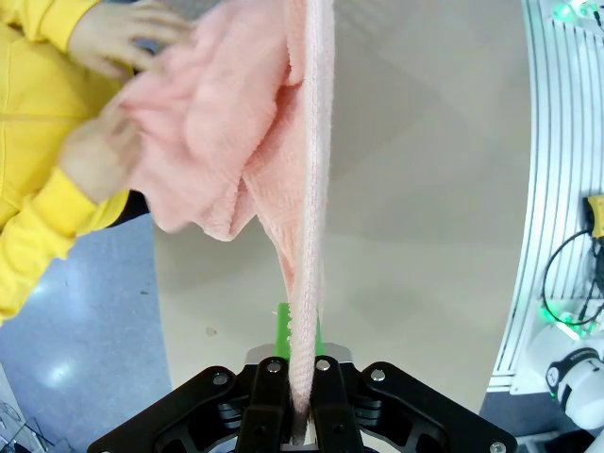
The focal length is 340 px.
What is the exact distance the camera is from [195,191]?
440 millimetres

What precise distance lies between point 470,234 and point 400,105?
0.212 meters

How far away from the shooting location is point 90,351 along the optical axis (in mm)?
1800

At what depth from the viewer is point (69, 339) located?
182.1 cm

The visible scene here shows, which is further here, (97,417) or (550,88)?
(97,417)

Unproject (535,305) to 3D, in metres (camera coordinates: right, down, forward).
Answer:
(0.495, 0.155, 0.596)

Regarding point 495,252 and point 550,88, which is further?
point 550,88

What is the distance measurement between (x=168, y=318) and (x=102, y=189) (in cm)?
29.4

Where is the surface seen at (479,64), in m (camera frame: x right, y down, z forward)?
(0.259, -0.243, 0.410)

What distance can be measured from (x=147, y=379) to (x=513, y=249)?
6.449 ft

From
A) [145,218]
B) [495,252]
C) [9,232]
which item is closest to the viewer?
[9,232]

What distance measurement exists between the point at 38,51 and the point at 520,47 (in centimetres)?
67.5

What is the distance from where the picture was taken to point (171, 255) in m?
0.551

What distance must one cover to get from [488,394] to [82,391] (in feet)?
8.589

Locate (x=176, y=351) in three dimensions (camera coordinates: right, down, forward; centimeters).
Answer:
(-23.5, 22.6, 59.1)

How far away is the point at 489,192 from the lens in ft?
1.460

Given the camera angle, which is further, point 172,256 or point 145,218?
point 145,218

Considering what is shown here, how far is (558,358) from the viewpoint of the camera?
50.5 centimetres

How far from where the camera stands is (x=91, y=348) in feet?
5.881

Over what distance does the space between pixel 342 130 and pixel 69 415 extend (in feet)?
9.744

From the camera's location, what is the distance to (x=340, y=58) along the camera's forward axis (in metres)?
0.445

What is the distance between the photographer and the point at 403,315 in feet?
1.650

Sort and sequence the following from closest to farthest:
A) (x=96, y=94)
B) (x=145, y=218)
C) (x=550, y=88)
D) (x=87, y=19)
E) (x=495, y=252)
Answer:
(x=87, y=19) → (x=96, y=94) → (x=495, y=252) → (x=550, y=88) → (x=145, y=218)
